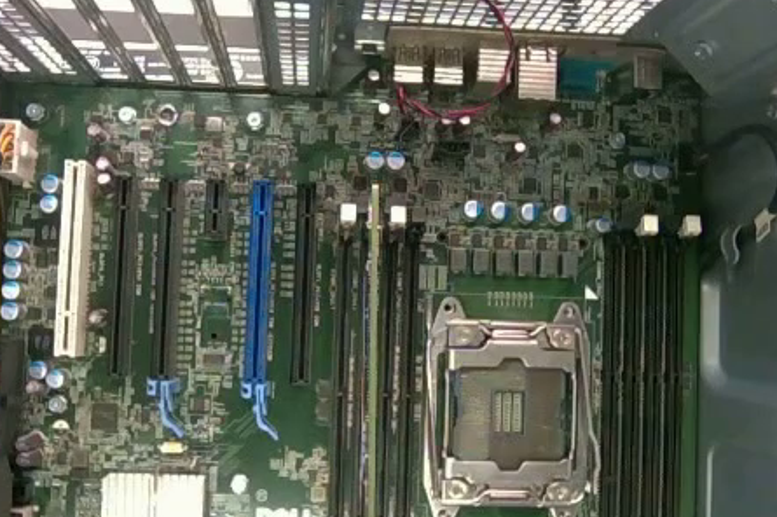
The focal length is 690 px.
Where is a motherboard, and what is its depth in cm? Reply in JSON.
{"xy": [299, 313], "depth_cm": 31.6}
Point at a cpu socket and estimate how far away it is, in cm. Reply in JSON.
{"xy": [505, 427], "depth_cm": 31.6}
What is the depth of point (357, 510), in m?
0.312
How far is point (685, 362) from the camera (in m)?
0.323
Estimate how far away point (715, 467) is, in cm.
31.2
